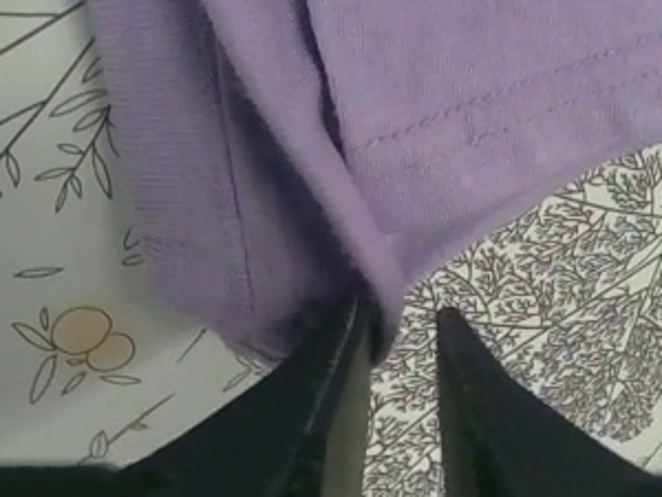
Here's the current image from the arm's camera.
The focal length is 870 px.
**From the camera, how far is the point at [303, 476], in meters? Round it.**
0.08 m.

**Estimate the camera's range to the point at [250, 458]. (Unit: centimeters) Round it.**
8 cm.

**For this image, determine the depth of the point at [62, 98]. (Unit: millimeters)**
137 mm.

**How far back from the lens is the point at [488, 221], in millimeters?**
159 mm.

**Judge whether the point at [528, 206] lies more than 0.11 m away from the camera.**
Yes.

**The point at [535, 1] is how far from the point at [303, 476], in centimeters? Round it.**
9 cm.

